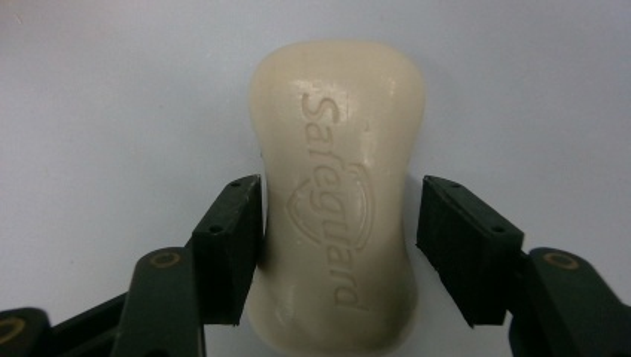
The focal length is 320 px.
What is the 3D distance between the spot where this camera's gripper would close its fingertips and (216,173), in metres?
0.044

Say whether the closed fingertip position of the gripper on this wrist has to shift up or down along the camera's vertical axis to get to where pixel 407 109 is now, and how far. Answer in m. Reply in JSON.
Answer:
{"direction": "up", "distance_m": 0.025}

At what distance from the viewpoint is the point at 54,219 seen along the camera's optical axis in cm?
11.5

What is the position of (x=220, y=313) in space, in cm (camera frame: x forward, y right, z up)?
(6.9, -2.0, -2.9)

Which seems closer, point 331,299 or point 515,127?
point 331,299

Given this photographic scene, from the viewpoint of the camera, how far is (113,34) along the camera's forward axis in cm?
11.2

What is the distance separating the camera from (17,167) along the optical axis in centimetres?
11.5

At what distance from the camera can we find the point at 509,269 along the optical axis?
0.218ft

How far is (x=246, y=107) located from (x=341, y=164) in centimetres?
5.3

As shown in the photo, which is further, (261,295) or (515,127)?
(515,127)

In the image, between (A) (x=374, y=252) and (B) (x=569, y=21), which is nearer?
(A) (x=374, y=252)

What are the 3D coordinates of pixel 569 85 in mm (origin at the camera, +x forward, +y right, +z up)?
(109, 87, 32)

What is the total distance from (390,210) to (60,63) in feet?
0.403

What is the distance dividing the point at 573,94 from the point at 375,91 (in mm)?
84

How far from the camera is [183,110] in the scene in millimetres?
112

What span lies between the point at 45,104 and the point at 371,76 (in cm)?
11.5

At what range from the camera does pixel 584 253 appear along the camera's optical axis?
0.368 ft

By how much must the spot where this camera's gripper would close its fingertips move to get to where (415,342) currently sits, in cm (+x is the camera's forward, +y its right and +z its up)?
(0.2, 2.7, -5.0)

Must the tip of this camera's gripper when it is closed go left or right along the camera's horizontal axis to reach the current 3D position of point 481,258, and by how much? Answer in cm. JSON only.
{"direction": "right", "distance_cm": 2.6}

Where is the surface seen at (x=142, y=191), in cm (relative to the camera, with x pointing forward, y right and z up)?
(11.4, -6.1, -0.4)

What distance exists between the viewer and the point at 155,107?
0.112 metres

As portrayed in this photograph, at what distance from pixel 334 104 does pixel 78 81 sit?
98 millimetres

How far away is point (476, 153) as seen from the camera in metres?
0.111

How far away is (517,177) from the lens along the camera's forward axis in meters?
0.111

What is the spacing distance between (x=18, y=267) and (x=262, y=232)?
0.097 meters
